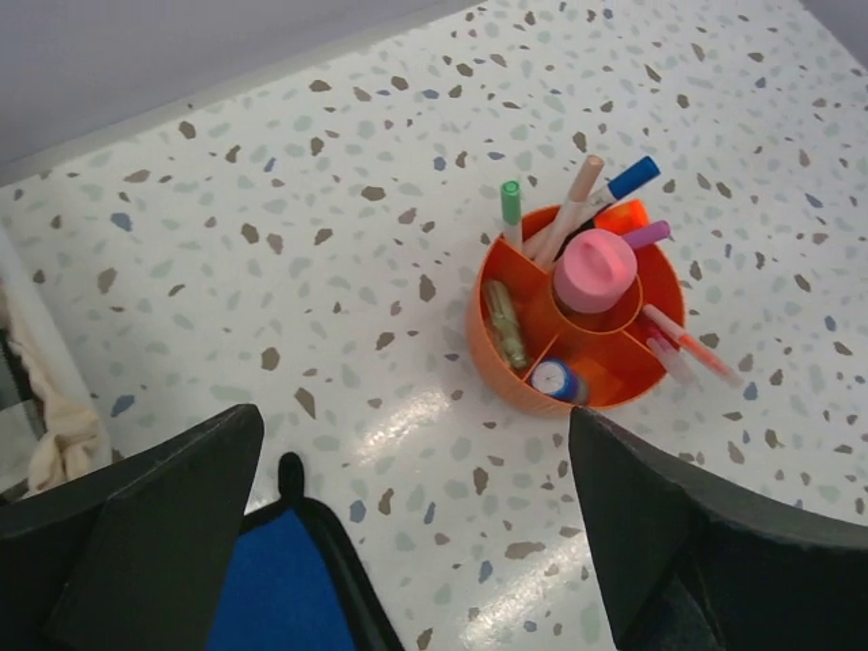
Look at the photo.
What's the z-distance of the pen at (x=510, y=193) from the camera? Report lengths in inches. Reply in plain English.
Depth: 12.8 inches.

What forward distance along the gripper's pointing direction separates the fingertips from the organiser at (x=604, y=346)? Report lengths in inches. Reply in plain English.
Around 6.2 inches to go.

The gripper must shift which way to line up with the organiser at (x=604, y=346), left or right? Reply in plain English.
I'd say right.

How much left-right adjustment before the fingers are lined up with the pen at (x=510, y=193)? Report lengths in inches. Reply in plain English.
Looks like 2.0 inches to the right.

